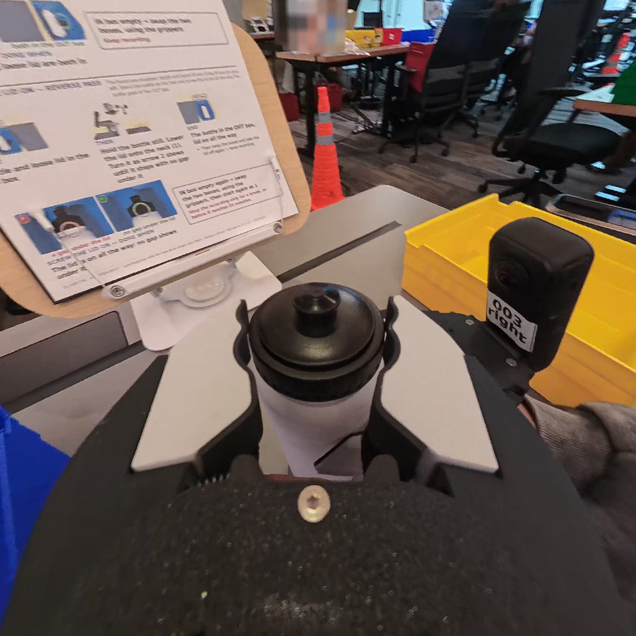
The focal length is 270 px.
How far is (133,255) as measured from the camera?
0.920 feet

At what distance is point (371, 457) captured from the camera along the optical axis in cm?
13.8

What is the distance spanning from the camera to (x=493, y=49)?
7.996ft

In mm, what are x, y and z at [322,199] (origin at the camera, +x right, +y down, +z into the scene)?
(30, -860, 1939)

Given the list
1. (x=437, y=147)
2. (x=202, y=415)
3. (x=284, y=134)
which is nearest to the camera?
(x=202, y=415)

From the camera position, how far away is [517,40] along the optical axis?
306.7 cm

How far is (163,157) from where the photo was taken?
28.3 cm

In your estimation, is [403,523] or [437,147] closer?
[403,523]

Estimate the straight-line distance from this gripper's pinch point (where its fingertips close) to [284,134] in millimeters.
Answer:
309

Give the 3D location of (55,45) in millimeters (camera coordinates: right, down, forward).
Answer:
(-229, -238, 233)

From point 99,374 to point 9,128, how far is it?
274 mm

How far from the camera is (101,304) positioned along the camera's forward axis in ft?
0.909

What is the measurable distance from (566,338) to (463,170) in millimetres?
2744

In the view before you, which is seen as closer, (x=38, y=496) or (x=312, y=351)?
(x=312, y=351)

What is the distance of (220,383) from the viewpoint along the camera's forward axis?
0.257ft

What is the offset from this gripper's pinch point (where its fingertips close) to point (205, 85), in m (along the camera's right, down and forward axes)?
(-0.122, -0.245, 0.150)

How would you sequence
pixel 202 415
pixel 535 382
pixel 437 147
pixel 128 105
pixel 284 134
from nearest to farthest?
pixel 202 415 < pixel 128 105 < pixel 535 382 < pixel 284 134 < pixel 437 147

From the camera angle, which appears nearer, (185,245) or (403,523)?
(403,523)

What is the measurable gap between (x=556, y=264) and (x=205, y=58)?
0.384 metres

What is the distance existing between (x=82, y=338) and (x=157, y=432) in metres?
0.459

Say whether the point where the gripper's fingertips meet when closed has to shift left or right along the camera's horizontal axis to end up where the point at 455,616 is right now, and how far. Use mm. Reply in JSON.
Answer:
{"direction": "right", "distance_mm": 21}

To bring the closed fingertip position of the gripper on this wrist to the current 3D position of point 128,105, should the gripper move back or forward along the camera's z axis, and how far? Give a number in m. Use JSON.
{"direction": "forward", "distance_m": 0.120}

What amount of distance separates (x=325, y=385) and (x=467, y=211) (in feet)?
1.440

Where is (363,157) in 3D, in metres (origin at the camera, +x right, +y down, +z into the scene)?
(0.467, -1.635, 2.718)

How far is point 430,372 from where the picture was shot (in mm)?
82

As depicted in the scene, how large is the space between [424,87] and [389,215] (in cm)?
235.2

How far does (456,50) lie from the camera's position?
209.0cm
